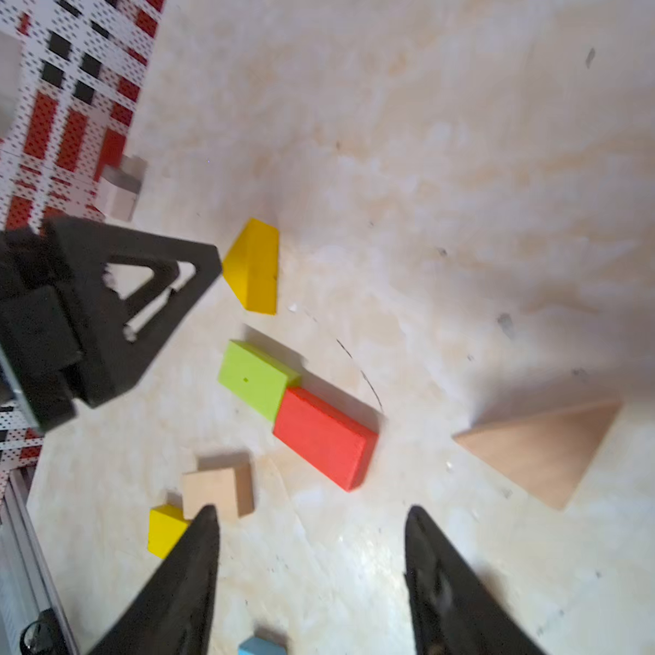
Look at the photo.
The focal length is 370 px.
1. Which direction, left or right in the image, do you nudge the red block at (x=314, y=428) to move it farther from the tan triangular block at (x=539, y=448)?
left
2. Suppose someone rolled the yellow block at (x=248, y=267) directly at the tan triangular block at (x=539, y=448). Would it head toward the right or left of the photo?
right
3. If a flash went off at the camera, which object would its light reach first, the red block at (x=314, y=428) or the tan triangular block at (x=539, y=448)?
the tan triangular block
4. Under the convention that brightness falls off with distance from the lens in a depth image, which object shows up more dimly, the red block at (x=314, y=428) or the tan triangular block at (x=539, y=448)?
the red block
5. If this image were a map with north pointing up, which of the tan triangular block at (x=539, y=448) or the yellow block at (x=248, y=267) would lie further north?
the yellow block
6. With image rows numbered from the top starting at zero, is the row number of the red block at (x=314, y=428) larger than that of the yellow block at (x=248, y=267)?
yes
